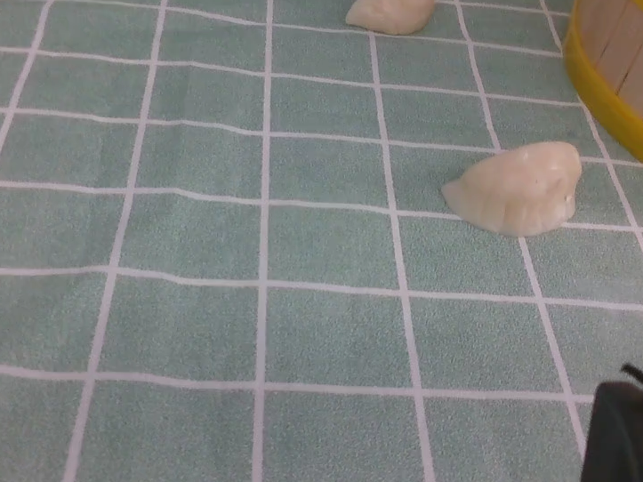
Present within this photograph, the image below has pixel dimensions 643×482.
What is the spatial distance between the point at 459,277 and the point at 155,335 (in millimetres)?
106

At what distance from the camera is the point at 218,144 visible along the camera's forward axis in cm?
30.8

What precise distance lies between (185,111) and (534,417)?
17.6cm

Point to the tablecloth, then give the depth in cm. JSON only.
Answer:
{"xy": [28, 309], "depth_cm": 24.0}

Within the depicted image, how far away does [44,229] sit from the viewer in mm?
264

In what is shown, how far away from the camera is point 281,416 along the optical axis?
0.23 m

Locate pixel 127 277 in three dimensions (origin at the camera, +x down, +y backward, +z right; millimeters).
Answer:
(12, -255, -61)

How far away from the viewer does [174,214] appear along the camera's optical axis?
27.9 centimetres

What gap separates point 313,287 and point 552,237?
3.90 inches

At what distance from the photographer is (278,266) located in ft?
0.88

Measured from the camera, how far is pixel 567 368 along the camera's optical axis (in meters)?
0.26

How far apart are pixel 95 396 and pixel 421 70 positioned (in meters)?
0.22

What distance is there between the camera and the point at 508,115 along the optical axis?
0.36m

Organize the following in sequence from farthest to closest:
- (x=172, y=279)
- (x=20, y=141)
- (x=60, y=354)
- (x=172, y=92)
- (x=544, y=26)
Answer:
(x=544, y=26) > (x=172, y=92) > (x=20, y=141) > (x=172, y=279) > (x=60, y=354)

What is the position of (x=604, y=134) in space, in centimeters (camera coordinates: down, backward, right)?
(-4.7, -35.6, 12.6)

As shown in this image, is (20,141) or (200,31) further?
(200,31)

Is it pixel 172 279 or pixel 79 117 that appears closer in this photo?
pixel 172 279

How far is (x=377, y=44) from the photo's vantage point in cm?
37.9
